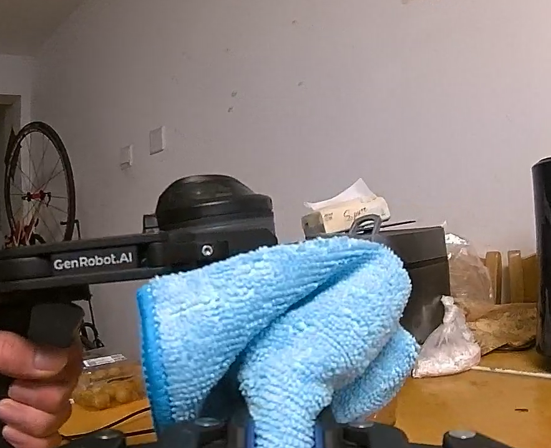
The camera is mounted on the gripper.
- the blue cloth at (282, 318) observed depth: 11cm.
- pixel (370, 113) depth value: 117cm.
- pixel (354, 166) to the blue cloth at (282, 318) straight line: 112cm.
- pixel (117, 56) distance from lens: 190cm.
